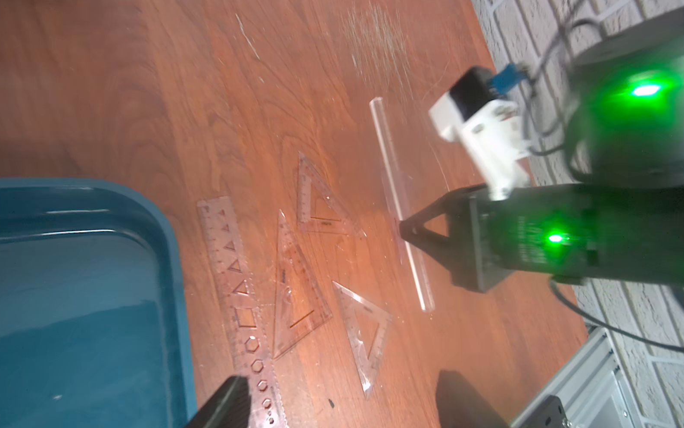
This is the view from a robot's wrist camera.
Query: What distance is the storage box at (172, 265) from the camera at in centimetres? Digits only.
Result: 19.8
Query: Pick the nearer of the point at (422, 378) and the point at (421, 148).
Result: point at (422, 378)
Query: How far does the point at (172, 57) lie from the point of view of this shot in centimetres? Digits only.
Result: 29.2
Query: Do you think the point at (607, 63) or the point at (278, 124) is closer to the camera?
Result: point at (607, 63)
